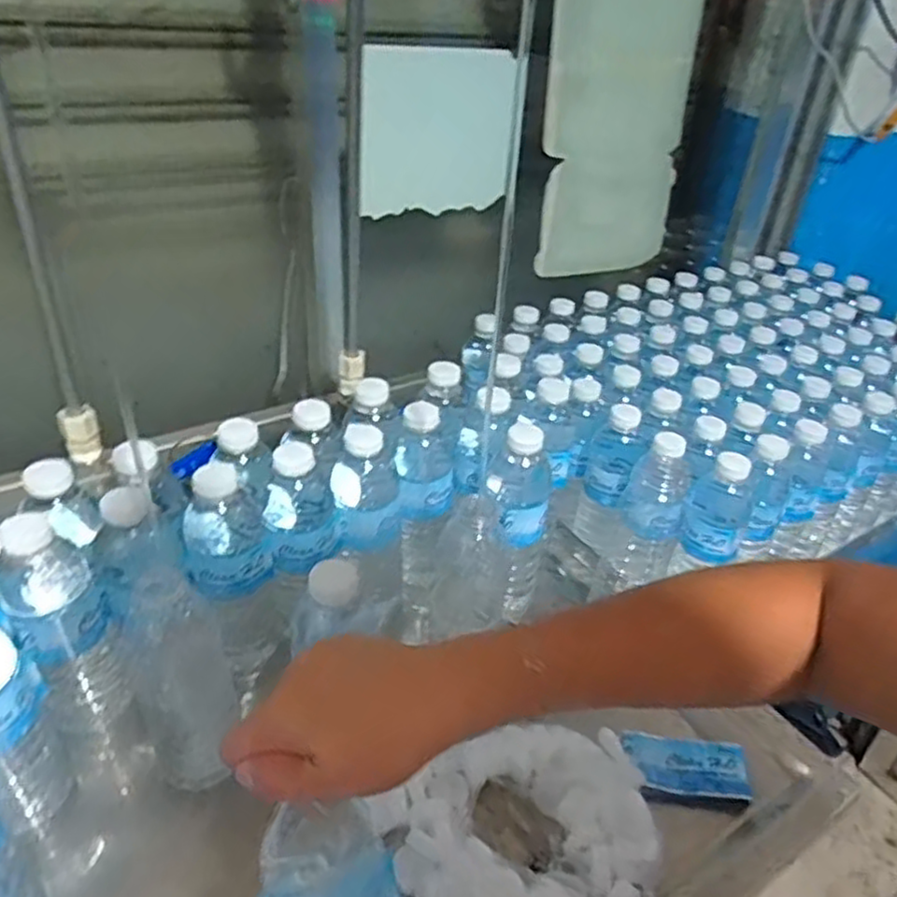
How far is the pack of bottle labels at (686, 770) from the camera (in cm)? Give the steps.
Opposite edges: (629, 761), (749, 775)
True size ~ 10.0 cm
Apparent size = sqrt((749 - 629)**2 + (775 - 761)**2) = 121 px
Focal length ~ 710 px
Distance from the camera = focal length * true size / apparent size = 710 * 10.0 / 121 = 58.7 cm
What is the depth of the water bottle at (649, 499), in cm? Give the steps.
Opposite edges: (669, 432), (635, 585)
True size ~ 16.2 cm
Apparent size = sqrt((669 - 635)**2 + (585 - 432)**2) = 157 px
Distance from the camera = focal length * true size / apparent size = 710 * 16.2 / 157 = 73.3 cm
